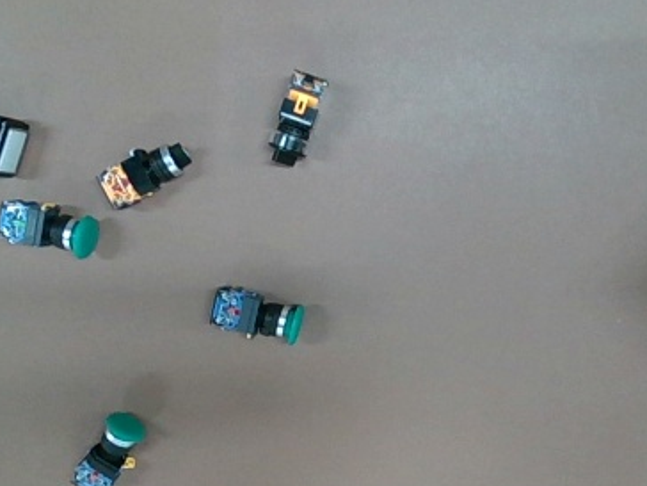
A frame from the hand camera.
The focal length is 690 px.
pixel 111,287 camera depth: 63.5 centimetres.
pixel 445,104 camera depth: 60.4 centimetres.
pixel 343,22 camera depth: 60.1 centimetres.
pixel 409,152 camera depth: 61.0 centimetres.
pixel 173,27 camera depth: 60.9 centimetres.
pixel 623,25 camera depth: 59.0 centimetres.
pixel 409,152–pixel 111,287 distance: 29.7 centimetres.
pixel 559,387 range from camera: 62.4 centimetres.
